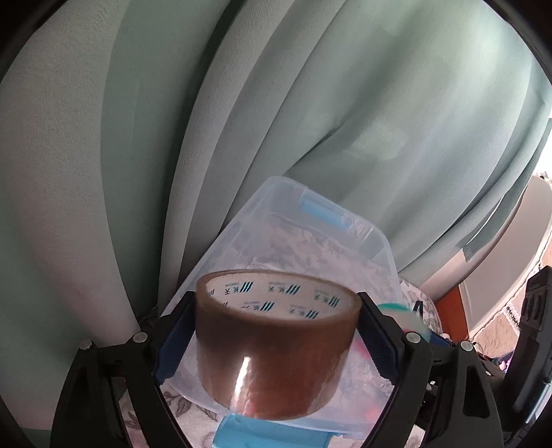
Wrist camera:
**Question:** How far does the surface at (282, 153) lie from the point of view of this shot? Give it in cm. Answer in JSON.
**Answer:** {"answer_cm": 36.0}

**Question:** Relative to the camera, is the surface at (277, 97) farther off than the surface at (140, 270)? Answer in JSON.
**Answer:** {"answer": false}

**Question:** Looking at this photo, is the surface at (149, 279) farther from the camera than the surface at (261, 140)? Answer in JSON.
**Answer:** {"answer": true}

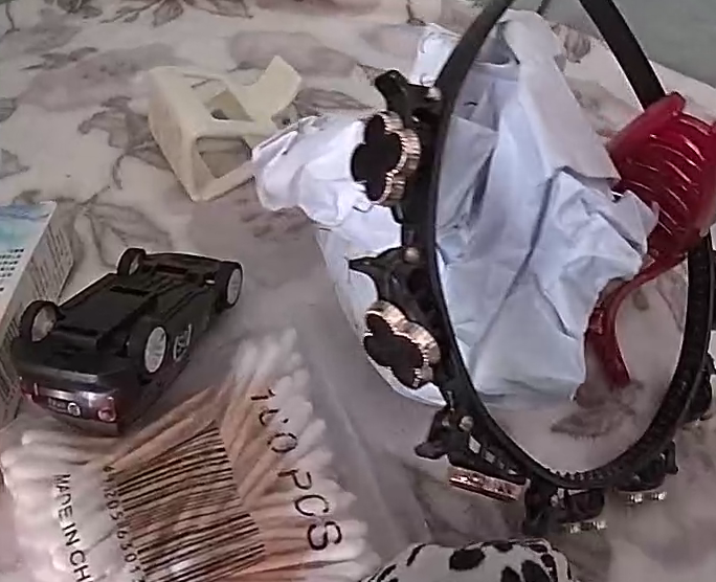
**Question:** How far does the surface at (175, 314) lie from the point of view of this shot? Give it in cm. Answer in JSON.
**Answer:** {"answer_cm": 15.5}

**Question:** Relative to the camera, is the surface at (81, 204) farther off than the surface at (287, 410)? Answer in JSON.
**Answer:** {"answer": true}

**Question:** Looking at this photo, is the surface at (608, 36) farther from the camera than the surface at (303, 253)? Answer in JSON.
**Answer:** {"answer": false}

